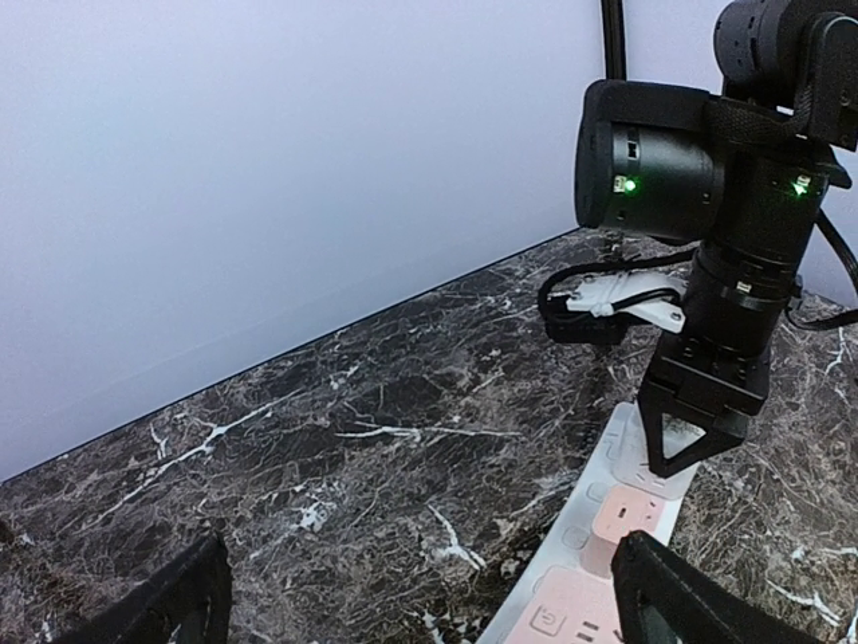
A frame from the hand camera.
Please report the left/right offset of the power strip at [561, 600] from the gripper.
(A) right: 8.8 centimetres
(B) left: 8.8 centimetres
A

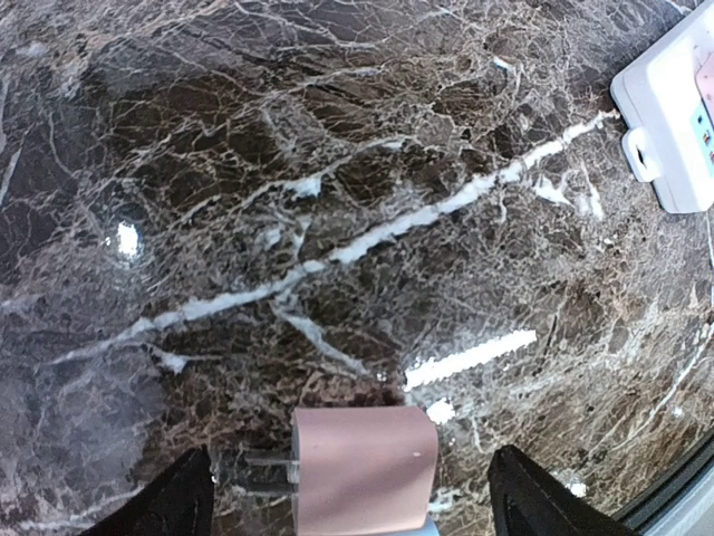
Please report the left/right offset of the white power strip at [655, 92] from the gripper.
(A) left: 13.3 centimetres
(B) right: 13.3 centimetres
B

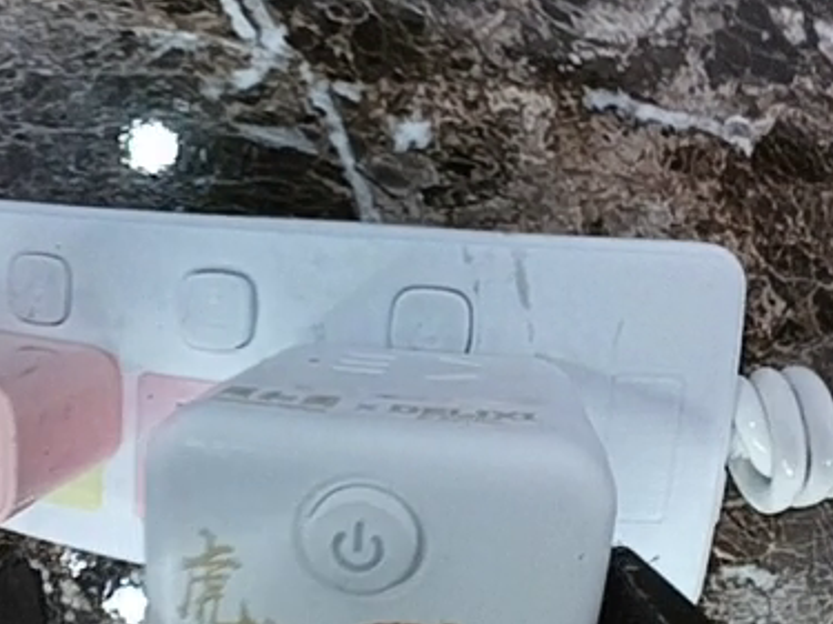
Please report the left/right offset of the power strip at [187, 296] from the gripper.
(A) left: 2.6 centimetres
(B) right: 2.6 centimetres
A

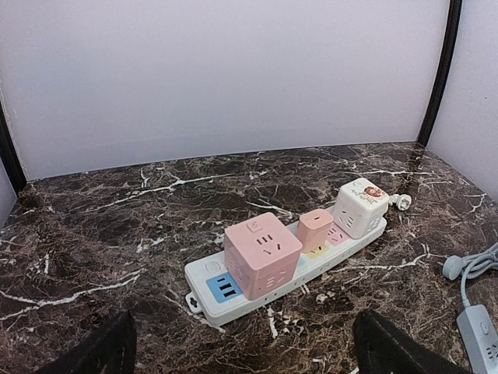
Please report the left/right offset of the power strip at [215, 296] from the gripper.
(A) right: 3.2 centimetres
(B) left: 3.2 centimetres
B

